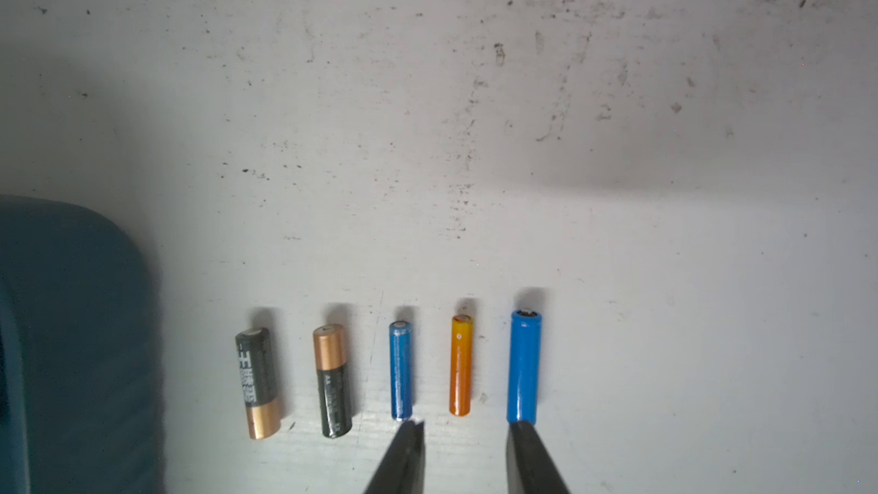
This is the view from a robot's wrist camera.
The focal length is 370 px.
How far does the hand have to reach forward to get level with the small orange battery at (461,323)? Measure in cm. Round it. 7
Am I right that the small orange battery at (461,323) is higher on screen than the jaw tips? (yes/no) Yes.
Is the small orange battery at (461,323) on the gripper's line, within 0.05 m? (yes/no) Yes.
